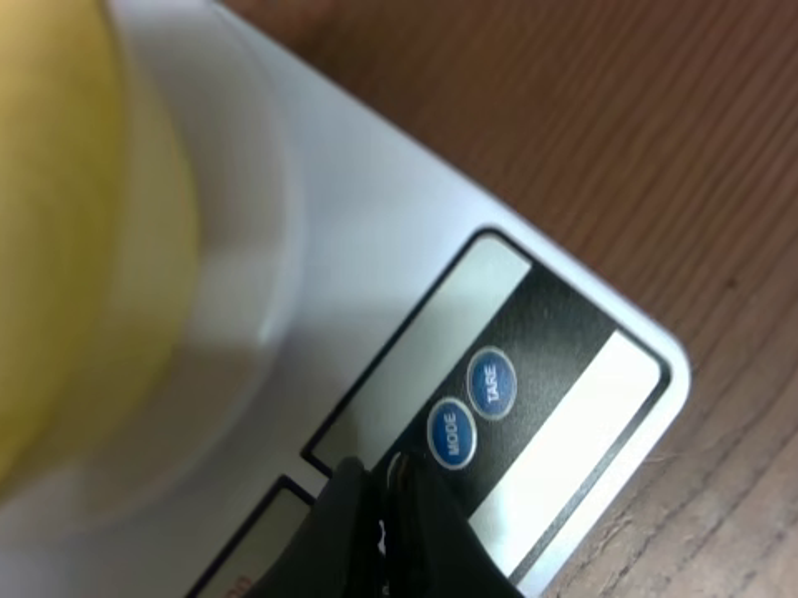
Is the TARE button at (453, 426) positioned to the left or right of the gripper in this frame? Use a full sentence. The side of the gripper that the TARE button at (453, 426) is on is the right.
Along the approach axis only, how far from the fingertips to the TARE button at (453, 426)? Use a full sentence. Only counting the approach direction, the TARE button at (453, 426) is forward of the fingertip plane by 2.5cm.
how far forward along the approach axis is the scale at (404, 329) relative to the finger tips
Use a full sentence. In the gripper's forward direction, the gap from the tips to the scale at (404, 329) measures 3.6cm.
